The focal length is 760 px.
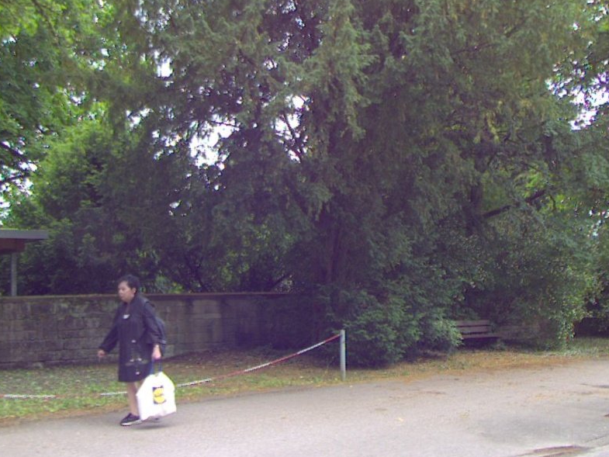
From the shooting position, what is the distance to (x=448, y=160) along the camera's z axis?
1323 cm

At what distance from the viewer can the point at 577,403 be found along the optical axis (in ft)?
31.1

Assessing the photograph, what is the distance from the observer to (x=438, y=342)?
618 inches

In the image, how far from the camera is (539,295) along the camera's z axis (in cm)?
1747

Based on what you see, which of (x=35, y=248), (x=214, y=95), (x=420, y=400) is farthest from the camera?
(x=35, y=248)

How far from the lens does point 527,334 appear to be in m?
19.1

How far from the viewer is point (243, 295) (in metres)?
16.2

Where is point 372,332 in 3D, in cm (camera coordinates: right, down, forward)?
(117, 174, 1331)

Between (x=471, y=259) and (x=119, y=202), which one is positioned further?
(x=471, y=259)

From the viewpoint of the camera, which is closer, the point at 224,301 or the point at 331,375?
the point at 331,375

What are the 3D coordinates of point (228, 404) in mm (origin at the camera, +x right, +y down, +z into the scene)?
(-925, 2045, 9101)

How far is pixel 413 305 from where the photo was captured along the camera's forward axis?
577 inches

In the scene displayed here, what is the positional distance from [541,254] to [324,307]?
264 inches

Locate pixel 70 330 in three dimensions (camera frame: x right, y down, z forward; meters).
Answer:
(-4.40, 1.85, 14.03)

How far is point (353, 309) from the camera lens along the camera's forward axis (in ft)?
46.3

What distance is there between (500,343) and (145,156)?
31.3ft

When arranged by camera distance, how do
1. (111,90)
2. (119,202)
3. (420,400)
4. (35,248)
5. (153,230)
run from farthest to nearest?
(35,248) → (119,202) → (153,230) → (111,90) → (420,400)

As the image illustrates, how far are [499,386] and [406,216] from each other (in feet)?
14.9

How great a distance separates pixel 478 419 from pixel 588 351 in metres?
8.82

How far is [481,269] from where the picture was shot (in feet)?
59.1

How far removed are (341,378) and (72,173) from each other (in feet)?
25.7

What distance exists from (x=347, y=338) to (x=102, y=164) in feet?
19.6
